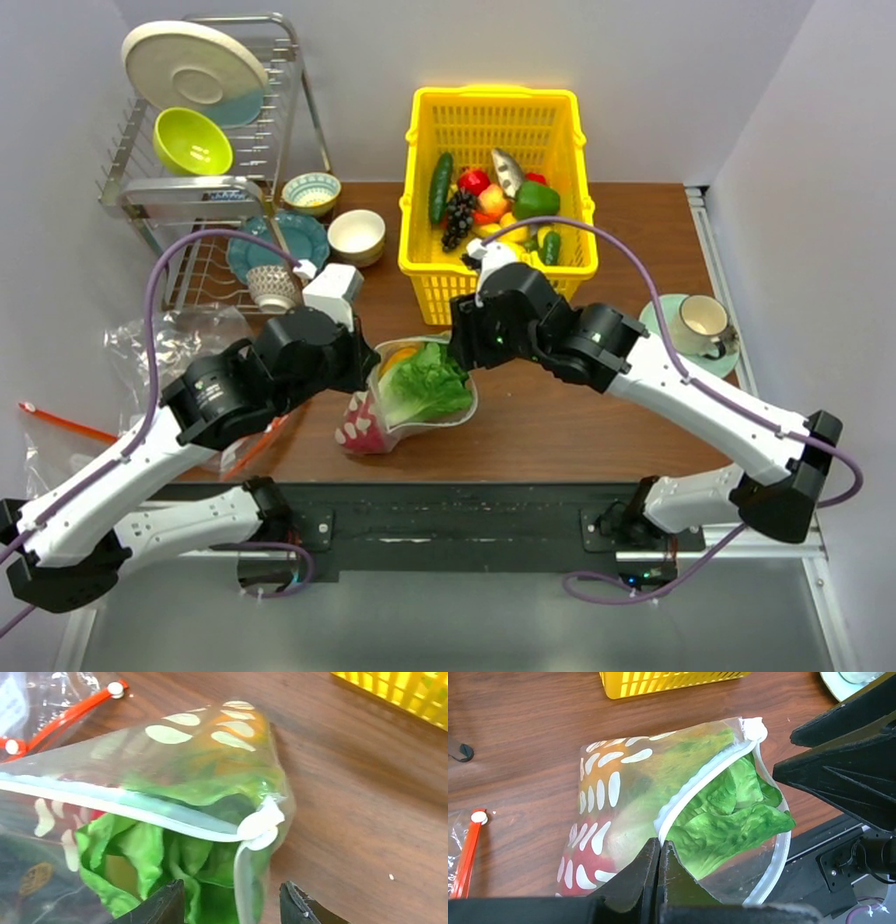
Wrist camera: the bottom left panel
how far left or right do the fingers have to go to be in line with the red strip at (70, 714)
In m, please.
0.183 metres left.
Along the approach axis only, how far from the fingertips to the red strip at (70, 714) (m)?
Approximately 0.289 metres.
